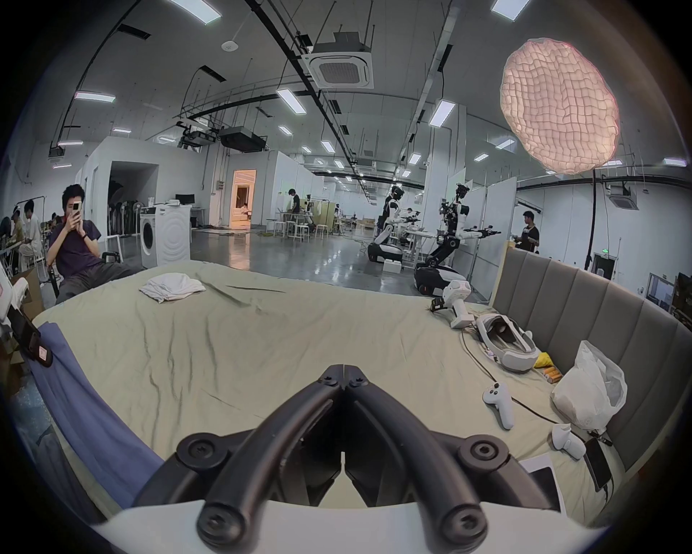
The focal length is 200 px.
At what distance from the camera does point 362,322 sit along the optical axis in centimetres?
68.1

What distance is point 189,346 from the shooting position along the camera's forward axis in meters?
0.40

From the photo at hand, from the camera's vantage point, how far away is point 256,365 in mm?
406

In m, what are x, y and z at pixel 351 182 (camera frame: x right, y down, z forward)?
(0.189, -3.294, 6.640)

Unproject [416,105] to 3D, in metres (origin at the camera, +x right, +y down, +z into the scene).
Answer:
(2.035, -5.011, 4.339)

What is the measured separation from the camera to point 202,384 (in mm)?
308

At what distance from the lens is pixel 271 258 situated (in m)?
3.33

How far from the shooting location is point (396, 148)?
252.47 inches

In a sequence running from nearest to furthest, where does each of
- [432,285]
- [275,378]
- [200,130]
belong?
[275,378]
[432,285]
[200,130]

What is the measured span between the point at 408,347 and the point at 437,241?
7.605 ft

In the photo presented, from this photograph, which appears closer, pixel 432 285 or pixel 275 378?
pixel 275 378

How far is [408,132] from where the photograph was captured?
5210mm

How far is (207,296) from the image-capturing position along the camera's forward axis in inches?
26.29

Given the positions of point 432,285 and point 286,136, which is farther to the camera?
point 286,136

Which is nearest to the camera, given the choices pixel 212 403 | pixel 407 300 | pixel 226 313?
pixel 212 403

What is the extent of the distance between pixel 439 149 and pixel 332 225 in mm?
4128

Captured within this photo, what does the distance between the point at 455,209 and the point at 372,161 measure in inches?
222.10

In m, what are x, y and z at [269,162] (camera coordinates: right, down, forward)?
(-2.620, -3.940, 6.005)

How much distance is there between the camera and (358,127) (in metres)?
5.88

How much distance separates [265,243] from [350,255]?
202.2cm

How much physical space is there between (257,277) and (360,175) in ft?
22.07

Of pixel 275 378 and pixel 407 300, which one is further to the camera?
pixel 407 300

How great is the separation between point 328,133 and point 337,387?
7.80 meters
